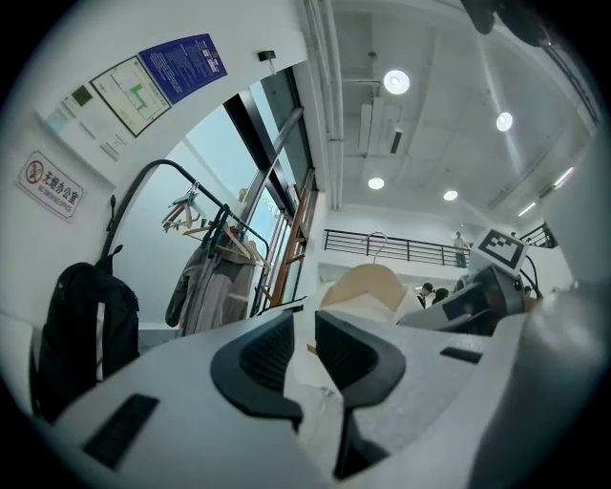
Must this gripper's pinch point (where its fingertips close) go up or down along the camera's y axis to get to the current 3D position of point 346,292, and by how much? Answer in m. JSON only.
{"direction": "down", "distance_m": 0.028}

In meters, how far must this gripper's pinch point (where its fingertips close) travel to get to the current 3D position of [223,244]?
0.78

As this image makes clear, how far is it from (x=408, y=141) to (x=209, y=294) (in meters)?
5.18

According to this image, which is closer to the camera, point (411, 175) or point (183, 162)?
point (183, 162)

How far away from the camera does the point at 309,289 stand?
378.5 cm

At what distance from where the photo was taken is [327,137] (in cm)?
307.2

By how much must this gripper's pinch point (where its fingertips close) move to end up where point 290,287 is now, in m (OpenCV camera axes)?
(-0.334, 1.028, 3.248)

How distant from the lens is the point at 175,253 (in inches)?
29.51

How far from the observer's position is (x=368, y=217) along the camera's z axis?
16.838 feet

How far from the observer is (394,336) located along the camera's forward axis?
0.06 meters

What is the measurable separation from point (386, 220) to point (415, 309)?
5682mm

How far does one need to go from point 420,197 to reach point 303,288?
5.47 m

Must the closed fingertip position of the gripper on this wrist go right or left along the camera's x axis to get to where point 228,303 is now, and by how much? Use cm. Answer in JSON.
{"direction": "left", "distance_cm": 43.4}

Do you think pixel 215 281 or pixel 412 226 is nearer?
pixel 215 281

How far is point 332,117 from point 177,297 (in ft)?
12.63

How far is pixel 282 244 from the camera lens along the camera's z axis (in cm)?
238.2

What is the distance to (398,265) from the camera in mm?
4338

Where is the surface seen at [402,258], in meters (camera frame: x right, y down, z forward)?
(3.360, 0.564, 4.385)

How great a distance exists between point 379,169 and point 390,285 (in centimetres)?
530.1

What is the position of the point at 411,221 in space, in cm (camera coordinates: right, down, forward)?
(405.7, -78.7, 468.9)

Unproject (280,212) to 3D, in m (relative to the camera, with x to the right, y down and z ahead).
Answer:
(-0.386, -0.472, 2.265)

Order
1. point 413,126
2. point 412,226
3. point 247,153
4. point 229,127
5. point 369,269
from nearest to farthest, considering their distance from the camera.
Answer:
point 369,269, point 229,127, point 247,153, point 413,126, point 412,226

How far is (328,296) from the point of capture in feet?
0.74

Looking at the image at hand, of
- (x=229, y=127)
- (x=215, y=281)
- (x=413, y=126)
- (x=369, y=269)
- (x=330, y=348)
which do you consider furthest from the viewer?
(x=413, y=126)

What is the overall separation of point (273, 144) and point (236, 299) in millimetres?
1964

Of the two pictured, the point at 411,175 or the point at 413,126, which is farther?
the point at 411,175

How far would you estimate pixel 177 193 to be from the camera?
72.0cm
